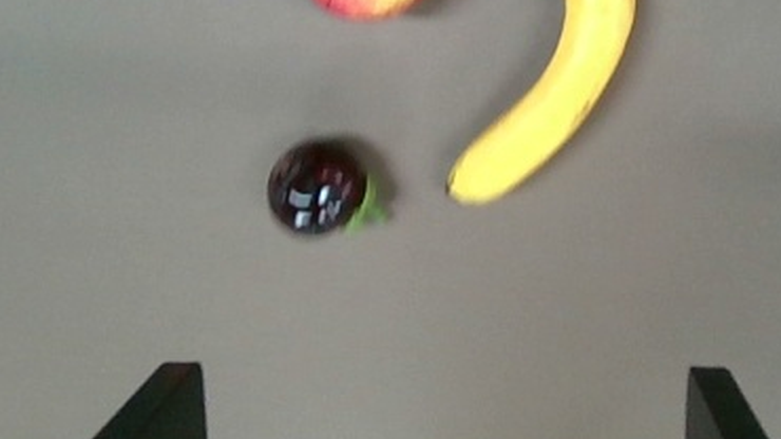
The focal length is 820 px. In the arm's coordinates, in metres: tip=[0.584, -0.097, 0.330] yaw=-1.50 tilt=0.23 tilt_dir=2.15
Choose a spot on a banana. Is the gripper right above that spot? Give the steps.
Banana: pixel (556, 62)
Where the gripper would land: (588, 104)
Error right in the image ~ -0.017 m
Error up in the image ~ 0.023 m
Image right, in the arm's axes = (cos(yaw), sin(yaw)) = (cos(-1.50), sin(-1.50)) = (0.071, -0.997)
Image up, in the arm's axes = (-sin(yaw), cos(yaw)) = (0.997, 0.071)
Move = error right * image right + error up * image up = -0.017 * (0.071, -0.997) + 0.023 * (0.997, 0.071) = (0.022, 0.019) m
New position = tip + move = (0.584, -0.097) + (0.022, 0.019) = (0.606, -0.078) m
Length of the move = sqrt(0.022**2 + 0.019**2) = 0.029 m
Lined up (within 0.02 m)? 0.029 >= 0.02, so no
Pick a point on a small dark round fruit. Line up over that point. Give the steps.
Small dark round fruit: pixel (315, 186)
Where the gripper would land: (588, 104)
Error right in the image ~ -0.159 m
Error up in the image ~ -0.051 m
Image right, in the arm's axes = (cos(yaw), sin(yaw)) = (cos(-1.50), sin(-1.50)) = (0.071, -0.997)
Image up, in the arm's axes = (-sin(yaw), cos(yaw)) = (0.997, 0.071)
Move = error right * image right + error up * image up = -0.159 * (0.071, -0.997) + (-0.051) * (0.997, 0.071) = (-0.062, 0.155) m
New position = tip + move = (0.584, -0.097) + (-0.062, 0.155) = (0.522, 0.058) m
Length of the move = sqrt((-0.062)**2 + 0.155**2) = 0.167 m
Lined up already (within 0.02 m)? 0.167 >= 0.02, so no
